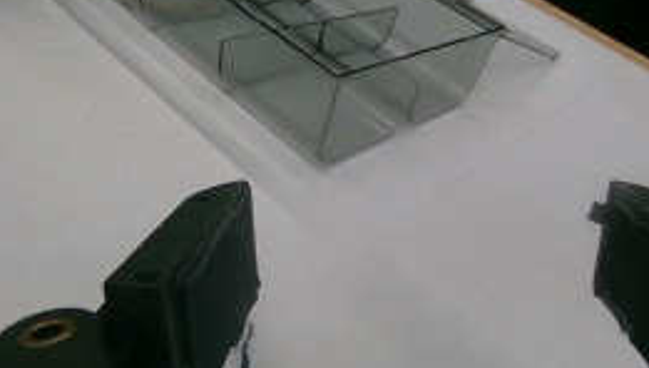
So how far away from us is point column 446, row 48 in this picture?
23.1 centimetres.
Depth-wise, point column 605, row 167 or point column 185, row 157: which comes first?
Point column 185, row 157.
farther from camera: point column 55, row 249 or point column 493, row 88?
Point column 493, row 88.
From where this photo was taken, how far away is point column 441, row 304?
18.0 centimetres.
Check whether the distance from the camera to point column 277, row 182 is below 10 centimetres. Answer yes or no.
No.
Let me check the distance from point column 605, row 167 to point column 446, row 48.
11.6 centimetres.
